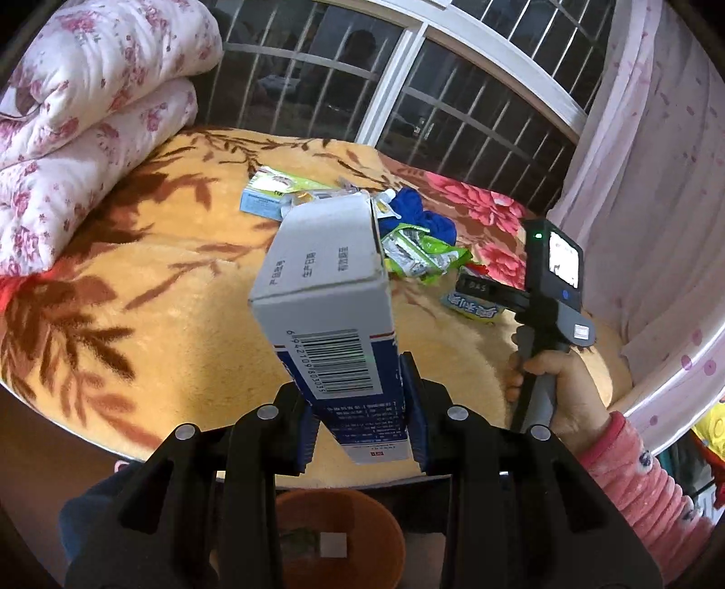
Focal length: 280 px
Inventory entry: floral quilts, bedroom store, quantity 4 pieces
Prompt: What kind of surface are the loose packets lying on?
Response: They are lying on a yellow-orange blanket with a leaf and flower pattern.

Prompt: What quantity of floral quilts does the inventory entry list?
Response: The entry lists 4 pieces.

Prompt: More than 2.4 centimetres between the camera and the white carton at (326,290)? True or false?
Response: true

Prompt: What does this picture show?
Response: A black gripper holds a white and blue box above a patterned blanket scattered with packets, while a person's hand holds a black device with a lit screen, near a barred window and a pale curtain.

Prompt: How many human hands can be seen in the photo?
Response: One human hand can be seen.

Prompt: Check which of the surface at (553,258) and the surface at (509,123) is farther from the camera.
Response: The surface at (509,123), by depth.

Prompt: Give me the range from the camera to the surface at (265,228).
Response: 32.3 centimetres.

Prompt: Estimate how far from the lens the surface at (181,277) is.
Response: About 21.1 centimetres from the camera.

